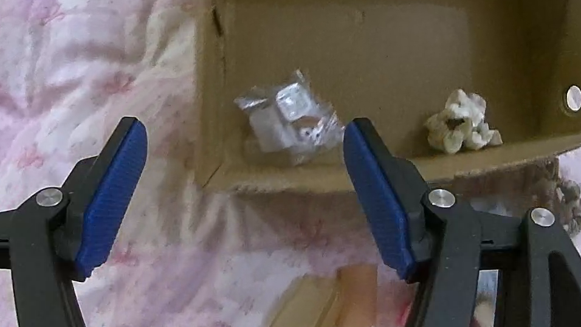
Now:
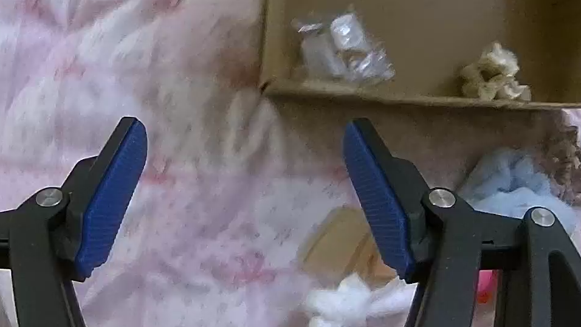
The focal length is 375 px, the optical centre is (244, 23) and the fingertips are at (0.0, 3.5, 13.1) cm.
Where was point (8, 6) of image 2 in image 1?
out of view
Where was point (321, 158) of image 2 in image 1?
[278, 231]
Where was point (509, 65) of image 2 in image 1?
[474, 115]
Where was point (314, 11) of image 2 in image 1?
[257, 86]
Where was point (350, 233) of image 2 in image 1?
[314, 300]
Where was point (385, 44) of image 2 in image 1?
[337, 108]
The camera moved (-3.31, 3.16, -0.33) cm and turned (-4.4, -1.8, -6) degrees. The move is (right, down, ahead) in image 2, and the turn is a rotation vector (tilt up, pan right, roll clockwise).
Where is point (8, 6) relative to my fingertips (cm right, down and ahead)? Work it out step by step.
In image 1: out of view, so can't triangulate
Depth by eye ≈ 26.1 cm
Right of the camera ≈ -19.3 cm
Down from the camera ≈ -1.4 cm
Offset = (right, down, depth) - fingertips = (-19.3, -1.4, 26.1) - (0.0, 3.5, 13.1) = (-19.3, -4.9, 13.0) cm
Between the fingers? no
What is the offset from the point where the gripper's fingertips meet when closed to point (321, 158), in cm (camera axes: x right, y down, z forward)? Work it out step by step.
In image 1: (278, 231)
Lens distortion: too large to triangulate
Depth by eye ≈ 22.3 cm
Right of the camera ≈ 4.9 cm
Down from the camera ≈ 8.6 cm
Offset = (right, down, depth) - fingertips = (4.9, 8.6, 22.3) - (0.0, 3.5, 13.1) = (4.9, 5.1, 9.2) cm
Between the fingers? no
